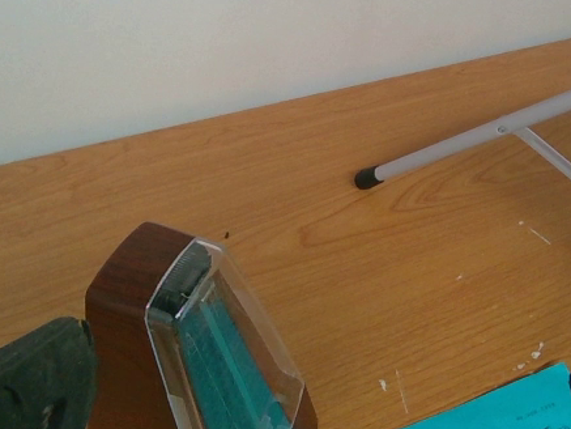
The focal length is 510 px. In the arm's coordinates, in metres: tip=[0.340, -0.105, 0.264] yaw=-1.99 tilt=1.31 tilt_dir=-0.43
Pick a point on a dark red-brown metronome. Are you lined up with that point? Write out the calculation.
Dark red-brown metronome: at (204, 372)
Spot straight below the gripper: below the image
Offset right in the image ≈ -0.043 m
Offset up in the image ≈ 0.043 m
Image right, in the arm's axes = (cos(yaw), sin(yaw)) = (cos(-1.99), sin(-1.99)) = (-0.407, -0.913)
Image up, in the arm's axes = (-sin(yaw), cos(yaw)) = (0.913, -0.407)
Move = offset right × image right + offset up × image up = -0.043 × (-0.407, -0.913) + 0.043 × (0.913, -0.407) = (0.057, 0.022) m
Goal = tip + move = (0.340, -0.105) + (0.057, 0.022) = (0.397, -0.083) m
Distance to move = √(0.057² + 0.022²) = 0.061 m
Lined up (within 0.02 m)? 0.061 ≥ 0.02, so no
